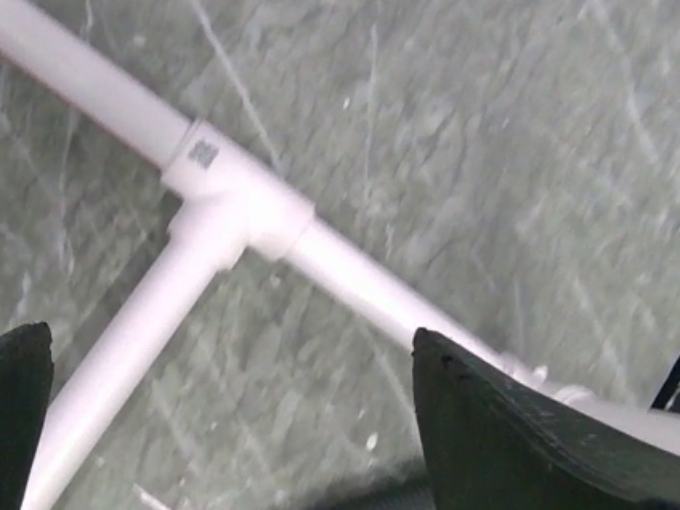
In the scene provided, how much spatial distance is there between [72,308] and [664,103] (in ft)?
1.206

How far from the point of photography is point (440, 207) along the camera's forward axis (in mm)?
377

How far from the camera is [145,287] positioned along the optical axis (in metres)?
0.289

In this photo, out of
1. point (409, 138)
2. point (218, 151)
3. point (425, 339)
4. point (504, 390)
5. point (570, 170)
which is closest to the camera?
point (504, 390)

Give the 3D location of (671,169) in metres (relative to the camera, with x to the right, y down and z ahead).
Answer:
(0.199, -0.052, 0.445)

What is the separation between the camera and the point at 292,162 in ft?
1.133

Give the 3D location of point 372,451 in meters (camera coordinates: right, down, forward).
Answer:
(0.016, 0.098, 0.350)

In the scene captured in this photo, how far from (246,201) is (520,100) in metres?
0.186

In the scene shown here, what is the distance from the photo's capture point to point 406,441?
0.358 meters

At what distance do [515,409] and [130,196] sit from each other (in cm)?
24.8

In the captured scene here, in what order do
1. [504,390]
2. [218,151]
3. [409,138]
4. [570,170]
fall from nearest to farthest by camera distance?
[504,390] < [218,151] < [409,138] < [570,170]

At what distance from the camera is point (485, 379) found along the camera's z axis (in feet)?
0.369

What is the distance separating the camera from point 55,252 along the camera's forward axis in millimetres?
296

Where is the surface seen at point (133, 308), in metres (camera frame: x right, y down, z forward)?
(-0.087, 0.023, 0.285)

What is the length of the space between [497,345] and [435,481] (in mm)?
263

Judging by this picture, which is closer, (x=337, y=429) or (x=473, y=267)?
(x=337, y=429)

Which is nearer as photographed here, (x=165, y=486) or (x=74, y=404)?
(x=74, y=404)

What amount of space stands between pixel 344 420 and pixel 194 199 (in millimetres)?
133

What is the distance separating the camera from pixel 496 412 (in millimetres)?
100

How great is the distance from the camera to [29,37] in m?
0.275

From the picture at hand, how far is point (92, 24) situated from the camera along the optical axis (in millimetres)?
311

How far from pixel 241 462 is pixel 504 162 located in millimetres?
215

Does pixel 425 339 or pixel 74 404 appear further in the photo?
pixel 74 404
